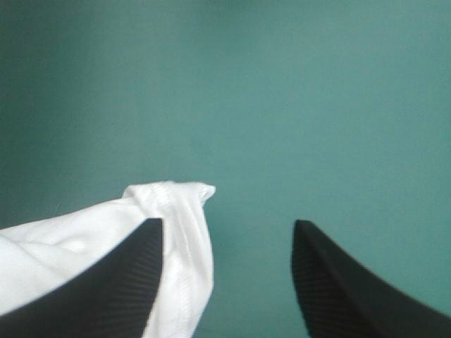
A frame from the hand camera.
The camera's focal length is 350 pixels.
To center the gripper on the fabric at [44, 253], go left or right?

left

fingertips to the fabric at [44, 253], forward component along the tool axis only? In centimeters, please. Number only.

5.6

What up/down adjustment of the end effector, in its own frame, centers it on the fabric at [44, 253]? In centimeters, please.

4.5 down

